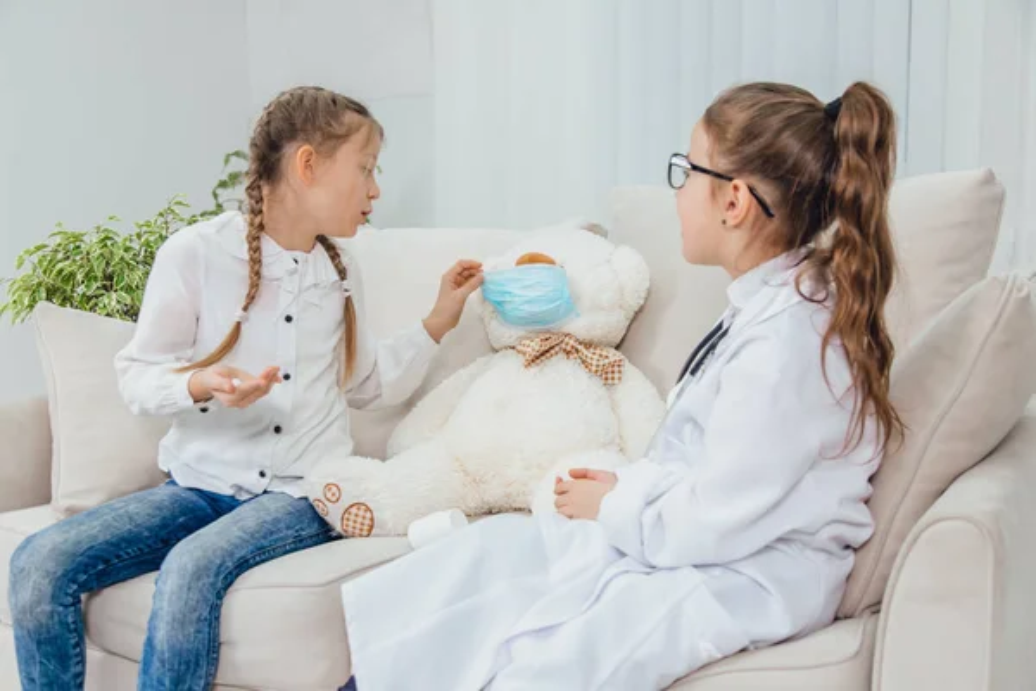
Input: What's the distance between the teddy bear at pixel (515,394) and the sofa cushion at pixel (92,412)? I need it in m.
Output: About 0.6 metres.
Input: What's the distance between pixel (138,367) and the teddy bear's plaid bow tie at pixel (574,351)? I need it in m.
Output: About 0.6 metres.
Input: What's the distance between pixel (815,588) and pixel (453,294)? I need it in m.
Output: About 0.8 metres.
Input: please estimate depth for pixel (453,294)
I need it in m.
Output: About 2.6 metres.
